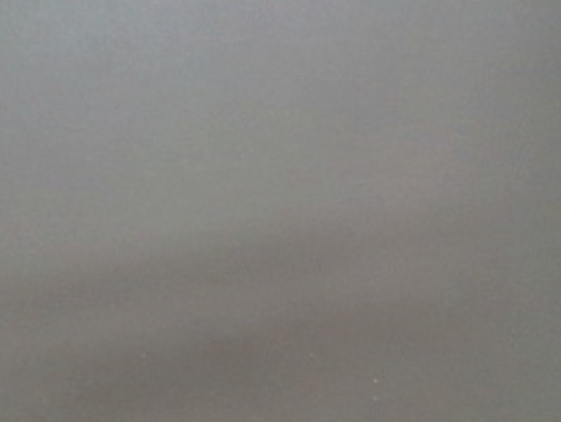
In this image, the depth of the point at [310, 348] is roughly 67.6 cm.
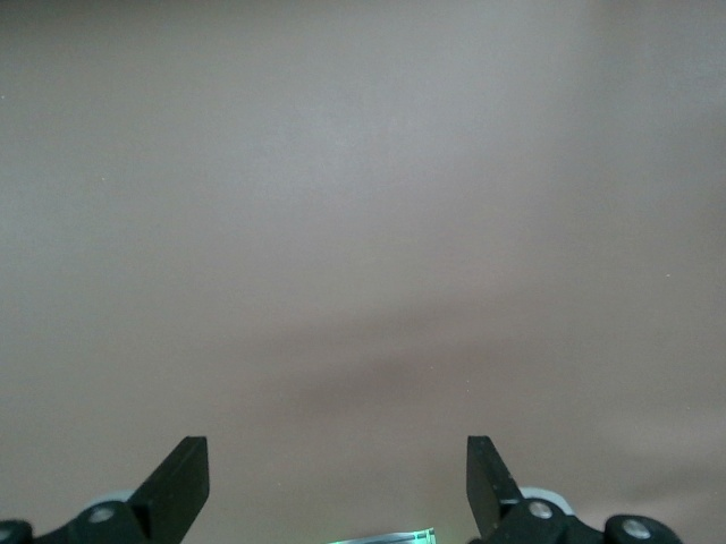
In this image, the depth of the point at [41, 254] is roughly 63.6 cm.
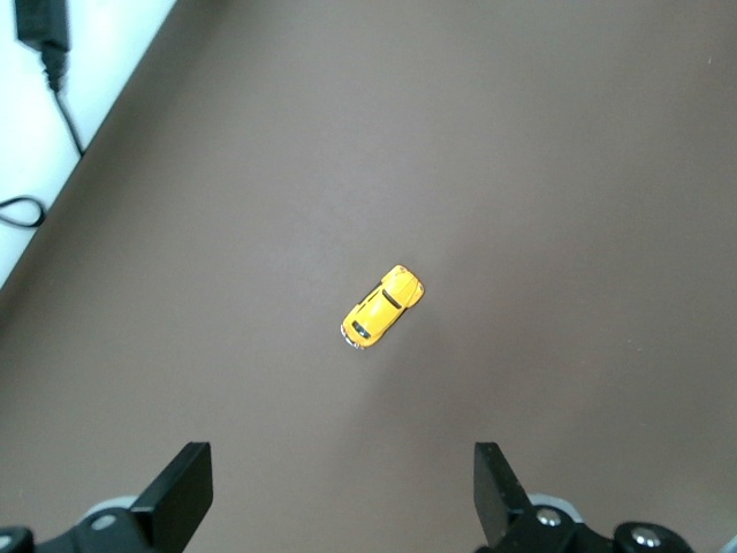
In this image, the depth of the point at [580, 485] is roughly 54.3 cm.
